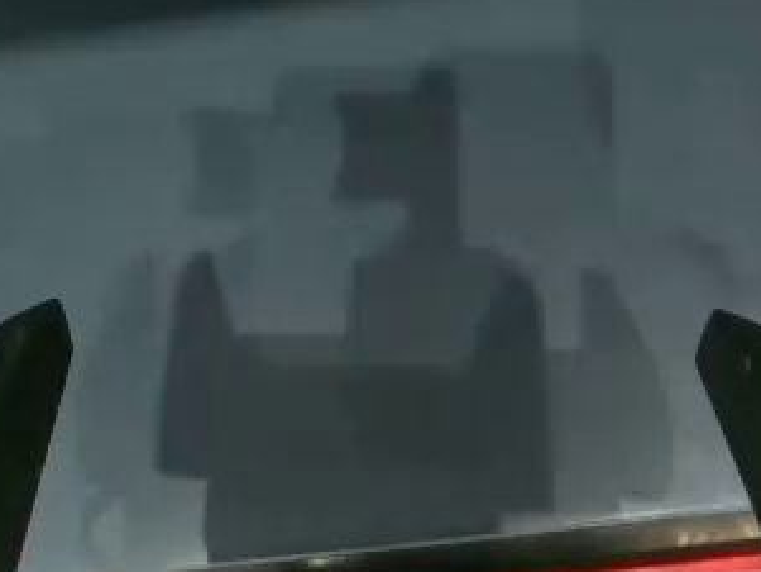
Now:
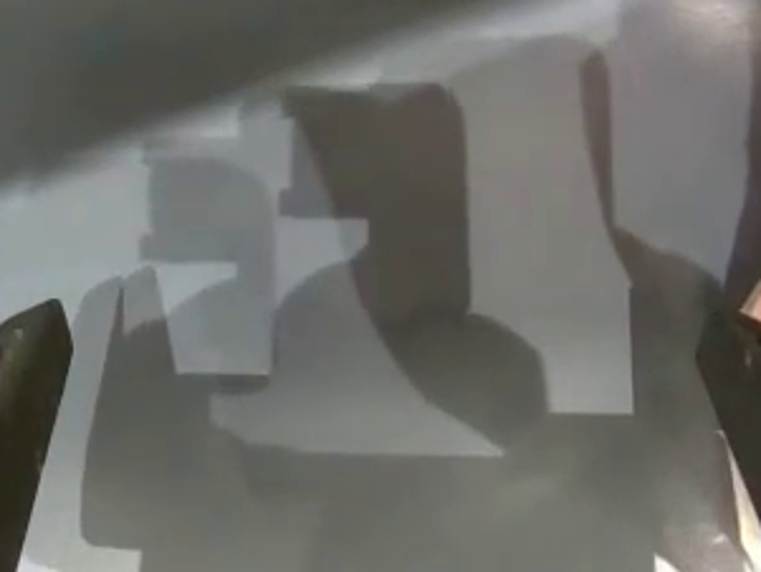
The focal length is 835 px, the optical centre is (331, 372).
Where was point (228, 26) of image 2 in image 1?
out of view
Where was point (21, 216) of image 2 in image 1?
[441, 3]
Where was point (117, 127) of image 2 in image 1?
out of view
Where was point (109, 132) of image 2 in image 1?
out of view
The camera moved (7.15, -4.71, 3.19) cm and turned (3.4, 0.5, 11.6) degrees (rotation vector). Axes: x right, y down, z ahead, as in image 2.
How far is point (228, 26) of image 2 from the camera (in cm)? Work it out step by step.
Same point in image 1: out of view, so can't triangulate
Estimated depth ≈ 17.3 cm
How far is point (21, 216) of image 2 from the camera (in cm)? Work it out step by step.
Same point in image 1: (441, 3)
Lens distortion: small
Corrected for the turn = (441, 3) rotated by (-3.4, -0.5, -11.6) degrees = (361, 47)
Parallax in x = 361 − 21 = 340 px
Pixels from centre = 361 − 331 = 30 px
Depth = (focal length × move right − pixels from centre × move ahead) ÷ parallax = (835 × 7.15 − 30 × 3.19) ÷ 340 = (5970.25 − 95.7) ÷ 340 = 5874.55 ÷ 340 = 17.3 cm
